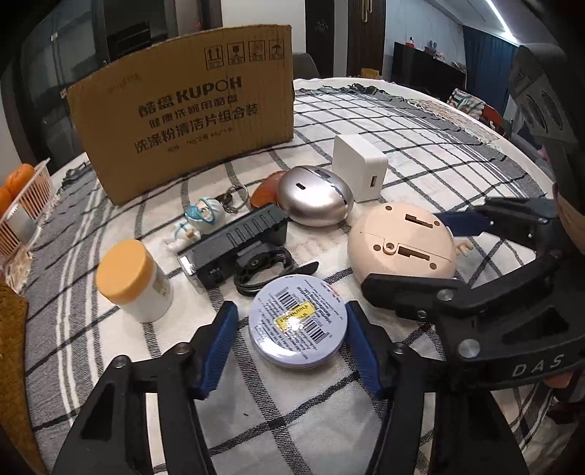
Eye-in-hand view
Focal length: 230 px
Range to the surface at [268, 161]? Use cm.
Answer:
22.8
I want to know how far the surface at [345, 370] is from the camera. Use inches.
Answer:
4.0
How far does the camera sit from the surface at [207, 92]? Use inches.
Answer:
6.4
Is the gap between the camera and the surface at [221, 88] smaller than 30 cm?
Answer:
Yes
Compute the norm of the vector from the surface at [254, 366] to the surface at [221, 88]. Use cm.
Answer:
22.7
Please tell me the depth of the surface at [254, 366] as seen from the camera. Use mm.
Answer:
104
